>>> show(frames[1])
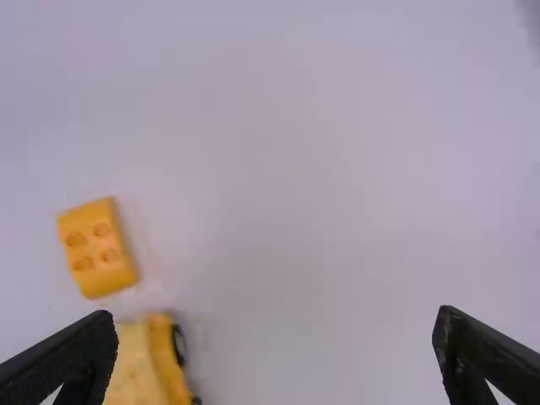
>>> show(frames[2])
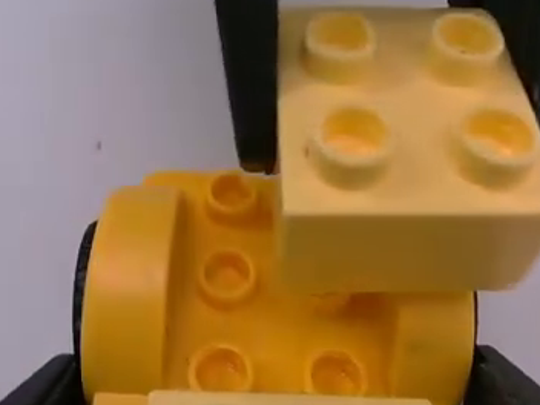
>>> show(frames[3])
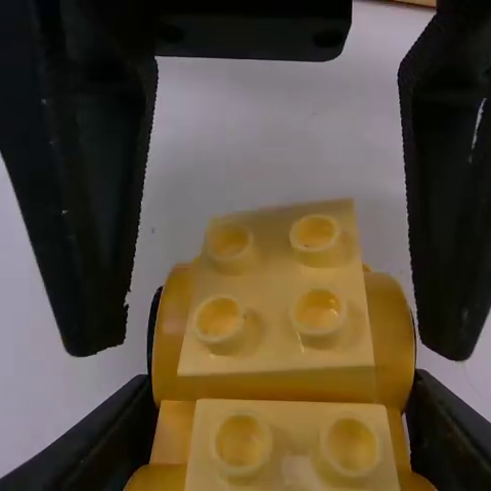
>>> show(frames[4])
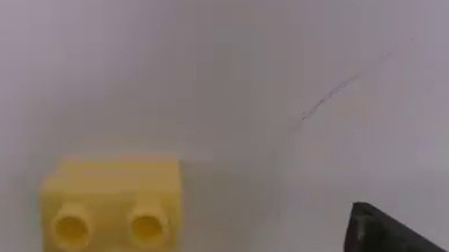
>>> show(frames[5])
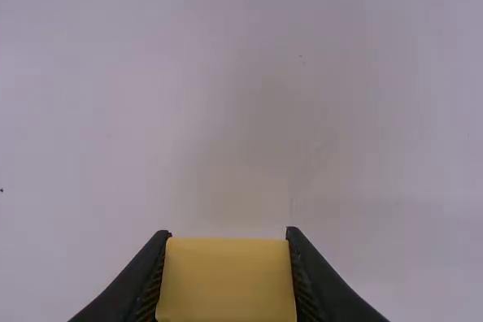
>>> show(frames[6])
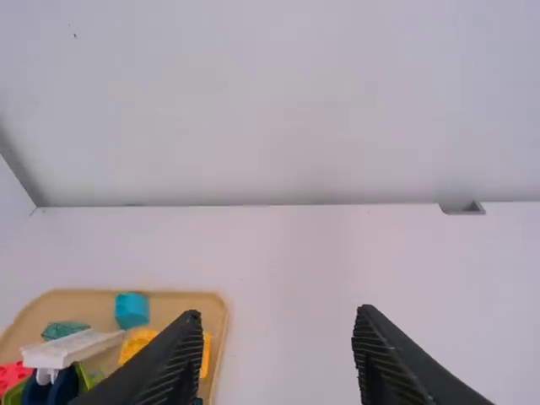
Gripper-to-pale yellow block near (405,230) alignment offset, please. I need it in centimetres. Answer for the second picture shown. right: 1.5; up: 3.6
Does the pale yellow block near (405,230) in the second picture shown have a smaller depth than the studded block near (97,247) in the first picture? yes
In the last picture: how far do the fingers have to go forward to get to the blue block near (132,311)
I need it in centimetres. 22.3
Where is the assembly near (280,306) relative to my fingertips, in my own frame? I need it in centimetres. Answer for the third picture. right: 0.0; up: 3.2; back: 1.0
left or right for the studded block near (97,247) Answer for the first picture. left
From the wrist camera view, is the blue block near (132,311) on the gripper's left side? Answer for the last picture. yes
